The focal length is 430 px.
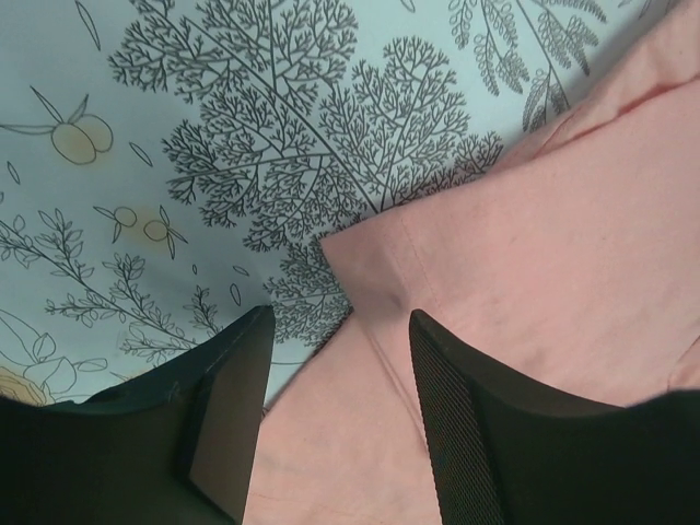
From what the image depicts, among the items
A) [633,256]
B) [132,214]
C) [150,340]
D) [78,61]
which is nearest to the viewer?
[78,61]

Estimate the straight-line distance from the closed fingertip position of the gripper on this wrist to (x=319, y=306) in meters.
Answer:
0.009

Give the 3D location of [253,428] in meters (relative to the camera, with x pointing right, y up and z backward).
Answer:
(-0.026, -0.048, -0.126)

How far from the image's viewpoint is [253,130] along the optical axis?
0.117 metres

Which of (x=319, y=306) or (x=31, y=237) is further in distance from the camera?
(x=319, y=306)

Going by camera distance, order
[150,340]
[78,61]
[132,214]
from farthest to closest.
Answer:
[150,340] > [132,214] > [78,61]

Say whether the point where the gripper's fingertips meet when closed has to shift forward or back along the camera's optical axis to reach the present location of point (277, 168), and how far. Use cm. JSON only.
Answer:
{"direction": "back", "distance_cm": 2.5}

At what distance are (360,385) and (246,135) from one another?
0.112 metres

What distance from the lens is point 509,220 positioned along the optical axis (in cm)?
15.1

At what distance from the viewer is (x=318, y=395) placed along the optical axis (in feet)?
0.586

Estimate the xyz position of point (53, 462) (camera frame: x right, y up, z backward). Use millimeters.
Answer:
(-31, -21, -45)

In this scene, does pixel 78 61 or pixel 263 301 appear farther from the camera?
pixel 263 301

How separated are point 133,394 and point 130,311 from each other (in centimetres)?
7.3

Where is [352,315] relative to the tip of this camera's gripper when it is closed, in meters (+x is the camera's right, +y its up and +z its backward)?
(0.006, 0.000, -0.010)

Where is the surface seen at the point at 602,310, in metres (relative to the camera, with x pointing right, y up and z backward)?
(0.115, -0.019, -0.187)

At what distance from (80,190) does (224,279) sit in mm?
48

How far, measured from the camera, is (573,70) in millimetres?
127

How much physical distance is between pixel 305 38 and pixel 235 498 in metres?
0.117

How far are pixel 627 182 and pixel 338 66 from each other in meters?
0.113

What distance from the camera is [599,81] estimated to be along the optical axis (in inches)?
5.11

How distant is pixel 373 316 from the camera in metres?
0.160

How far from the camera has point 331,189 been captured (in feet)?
0.430

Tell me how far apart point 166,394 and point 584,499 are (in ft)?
0.211

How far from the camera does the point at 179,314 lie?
0.144 meters

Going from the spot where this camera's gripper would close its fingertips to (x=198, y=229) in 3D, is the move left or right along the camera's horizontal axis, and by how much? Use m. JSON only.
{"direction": "left", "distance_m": 0.042}

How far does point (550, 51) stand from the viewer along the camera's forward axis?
122 millimetres

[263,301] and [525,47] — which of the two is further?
[263,301]
